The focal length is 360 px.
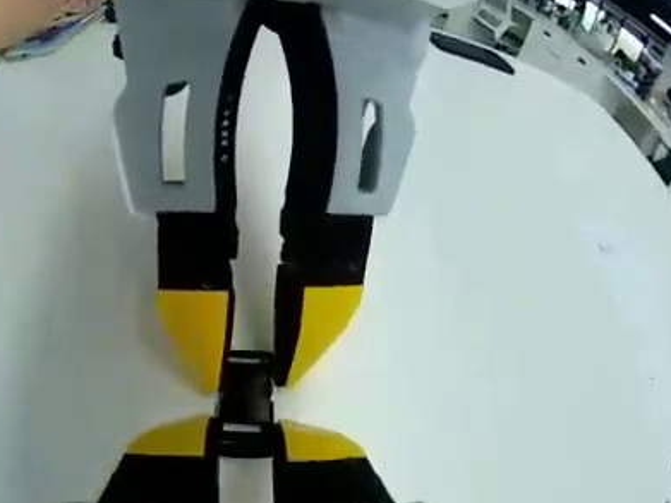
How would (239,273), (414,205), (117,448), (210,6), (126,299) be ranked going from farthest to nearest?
(414,205), (239,273), (126,299), (117,448), (210,6)

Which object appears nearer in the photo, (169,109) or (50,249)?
(50,249)

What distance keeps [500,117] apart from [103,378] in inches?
16.18

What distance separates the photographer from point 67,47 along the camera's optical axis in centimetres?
28.0

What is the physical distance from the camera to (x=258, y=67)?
0.290 metres

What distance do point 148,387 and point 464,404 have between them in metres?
0.138

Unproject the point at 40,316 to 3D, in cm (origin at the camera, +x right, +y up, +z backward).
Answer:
(-13.0, -2.9, -12.0)

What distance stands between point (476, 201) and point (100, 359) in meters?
0.241

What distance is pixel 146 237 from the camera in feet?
0.525

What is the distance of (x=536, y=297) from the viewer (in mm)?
201

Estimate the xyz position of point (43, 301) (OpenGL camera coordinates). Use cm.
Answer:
(-13.2, -2.3, -12.5)

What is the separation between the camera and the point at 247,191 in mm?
193

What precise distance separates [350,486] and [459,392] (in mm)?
99

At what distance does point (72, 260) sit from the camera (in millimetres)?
141

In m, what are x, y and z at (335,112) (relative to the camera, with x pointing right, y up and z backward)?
(0.001, 0.038, -0.095)

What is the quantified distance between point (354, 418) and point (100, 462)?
10.2 cm

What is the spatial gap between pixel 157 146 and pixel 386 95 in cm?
6.6

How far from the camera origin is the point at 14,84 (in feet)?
0.732

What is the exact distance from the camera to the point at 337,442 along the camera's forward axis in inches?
3.67

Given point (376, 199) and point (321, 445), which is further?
point (376, 199)

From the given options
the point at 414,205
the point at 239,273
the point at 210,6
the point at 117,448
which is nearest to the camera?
the point at 210,6

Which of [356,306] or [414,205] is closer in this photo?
[356,306]

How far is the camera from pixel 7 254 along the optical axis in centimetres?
13.1
